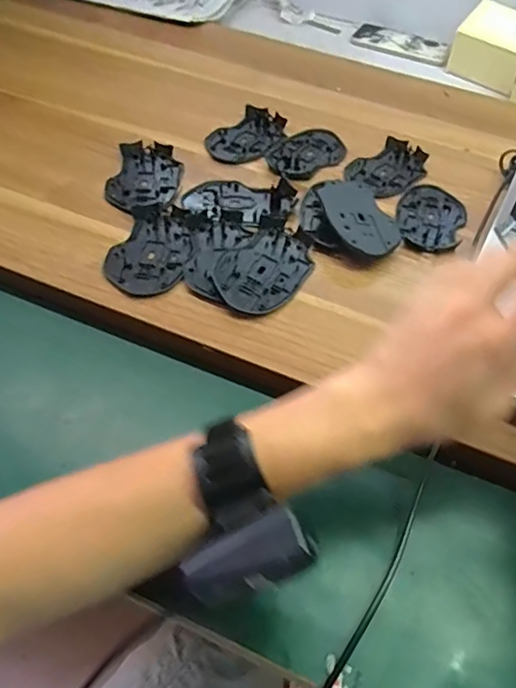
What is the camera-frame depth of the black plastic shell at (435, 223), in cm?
57.3
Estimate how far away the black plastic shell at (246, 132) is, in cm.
64.6
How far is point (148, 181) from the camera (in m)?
0.57
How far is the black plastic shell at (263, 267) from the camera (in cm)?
49.5
